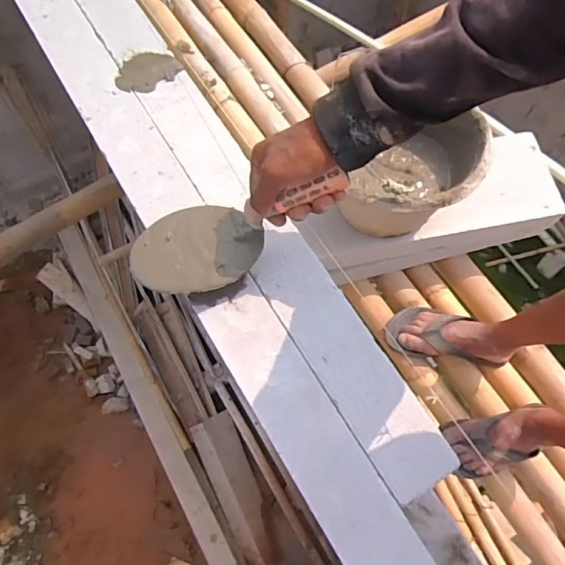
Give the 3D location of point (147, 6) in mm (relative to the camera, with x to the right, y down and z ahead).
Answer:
(-388, -794, 1321)

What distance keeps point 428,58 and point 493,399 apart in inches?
31.20

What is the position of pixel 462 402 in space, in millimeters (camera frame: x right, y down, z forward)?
(358, 238, 914)

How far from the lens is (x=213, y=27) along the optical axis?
1.302 m

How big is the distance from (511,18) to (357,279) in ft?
2.385

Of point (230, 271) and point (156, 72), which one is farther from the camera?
point (156, 72)

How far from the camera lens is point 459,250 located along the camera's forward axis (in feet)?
3.268

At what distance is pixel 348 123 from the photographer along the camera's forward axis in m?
0.370

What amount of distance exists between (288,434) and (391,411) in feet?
0.353

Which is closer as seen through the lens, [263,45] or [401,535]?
[401,535]

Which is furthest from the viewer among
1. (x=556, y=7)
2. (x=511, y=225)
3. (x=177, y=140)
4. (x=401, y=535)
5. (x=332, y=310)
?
(x=511, y=225)

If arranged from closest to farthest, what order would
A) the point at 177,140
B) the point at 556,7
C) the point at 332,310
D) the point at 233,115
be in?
1. the point at 556,7
2. the point at 332,310
3. the point at 177,140
4. the point at 233,115

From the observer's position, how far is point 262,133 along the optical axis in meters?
1.180

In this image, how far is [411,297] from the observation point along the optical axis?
100.8 centimetres

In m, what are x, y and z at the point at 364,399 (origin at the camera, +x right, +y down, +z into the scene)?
(0.085, 0.121, 0.474)

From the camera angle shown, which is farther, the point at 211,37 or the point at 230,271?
the point at 211,37

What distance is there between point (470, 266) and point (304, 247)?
24.87 inches

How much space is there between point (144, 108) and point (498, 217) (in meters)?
0.680

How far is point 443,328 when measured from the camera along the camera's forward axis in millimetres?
926

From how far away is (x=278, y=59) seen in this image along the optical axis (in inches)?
49.42

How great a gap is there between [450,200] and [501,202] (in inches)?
10.43

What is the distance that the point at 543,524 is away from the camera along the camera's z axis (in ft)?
2.789

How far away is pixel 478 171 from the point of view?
2.399 feet
